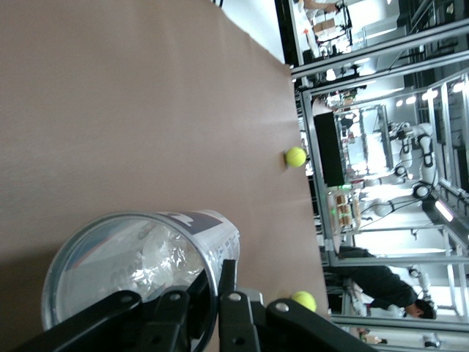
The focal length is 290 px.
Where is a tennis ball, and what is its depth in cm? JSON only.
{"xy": [295, 155], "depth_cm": 94.5}
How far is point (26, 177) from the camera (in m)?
0.204
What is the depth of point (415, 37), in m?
1.031
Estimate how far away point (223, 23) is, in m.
0.602
